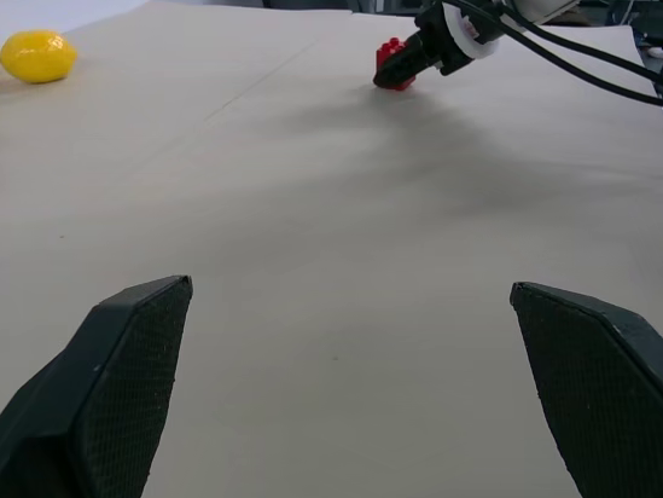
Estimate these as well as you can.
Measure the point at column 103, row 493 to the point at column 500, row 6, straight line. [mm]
around 410 millimetres

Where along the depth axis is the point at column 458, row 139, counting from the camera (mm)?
around 411 millimetres

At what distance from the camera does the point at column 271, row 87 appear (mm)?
around 529 millimetres

